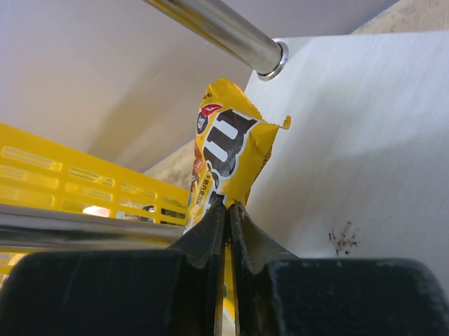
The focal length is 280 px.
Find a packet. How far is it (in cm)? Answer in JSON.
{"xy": [234, 140], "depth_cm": 12.2}
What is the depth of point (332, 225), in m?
0.143
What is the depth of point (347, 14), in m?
0.228
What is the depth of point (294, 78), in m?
0.188
